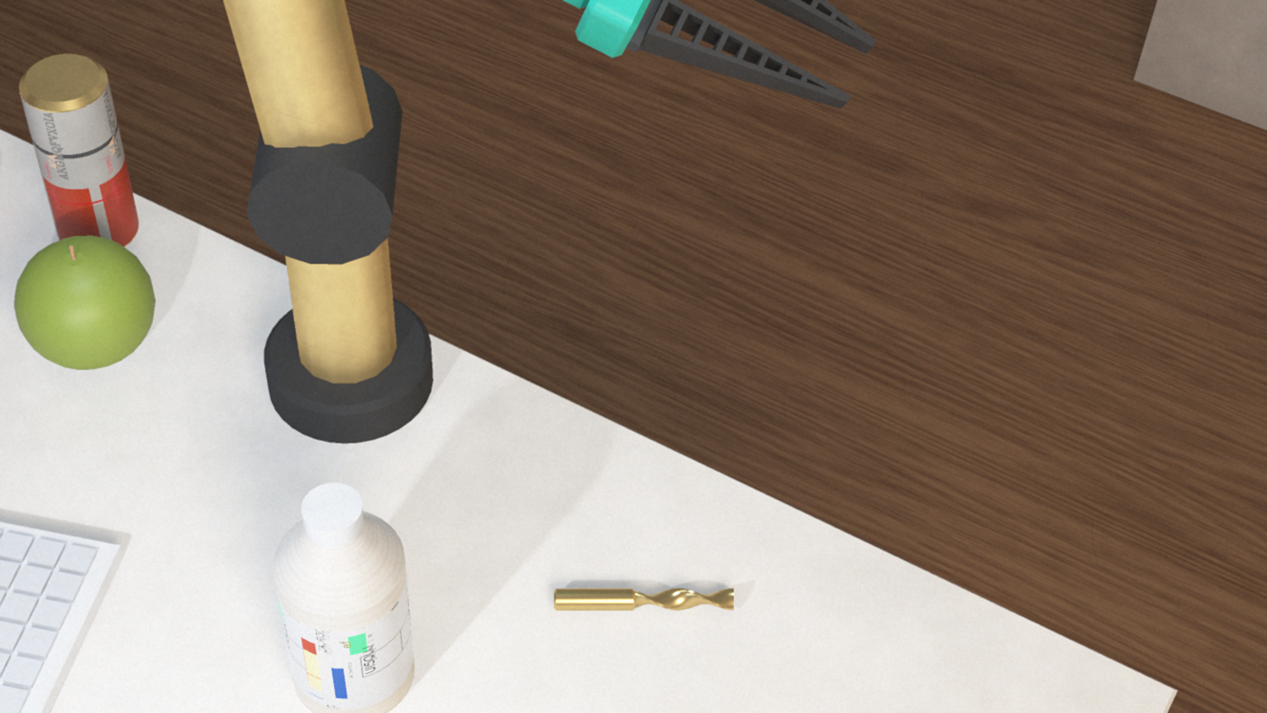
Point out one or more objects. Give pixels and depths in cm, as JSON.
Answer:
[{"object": "can", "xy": [80, 148], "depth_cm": 120.1}]

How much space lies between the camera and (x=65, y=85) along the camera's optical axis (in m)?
1.186

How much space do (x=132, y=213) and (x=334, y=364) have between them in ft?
0.705

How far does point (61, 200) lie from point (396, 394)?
263 millimetres

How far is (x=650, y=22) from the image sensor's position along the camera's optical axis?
39.65 inches

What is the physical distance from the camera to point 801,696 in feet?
3.528

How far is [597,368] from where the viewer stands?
2.322 metres

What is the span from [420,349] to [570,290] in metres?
1.221

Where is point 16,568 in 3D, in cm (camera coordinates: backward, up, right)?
(-109.2, -11.9, -34.6)

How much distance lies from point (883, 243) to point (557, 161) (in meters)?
0.441

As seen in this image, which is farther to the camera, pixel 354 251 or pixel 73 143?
pixel 73 143

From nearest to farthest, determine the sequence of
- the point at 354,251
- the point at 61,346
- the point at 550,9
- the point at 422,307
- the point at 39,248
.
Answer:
the point at 354,251 < the point at 61,346 < the point at 39,248 < the point at 422,307 < the point at 550,9

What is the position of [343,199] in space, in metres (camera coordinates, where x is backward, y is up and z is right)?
(-1.035, 0.084, -0.154)

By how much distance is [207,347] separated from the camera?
1228 millimetres

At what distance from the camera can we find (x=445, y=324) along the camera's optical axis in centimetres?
236.0

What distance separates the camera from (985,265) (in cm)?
245.9

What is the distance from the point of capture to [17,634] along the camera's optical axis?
106.3 centimetres

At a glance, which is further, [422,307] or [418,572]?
[422,307]
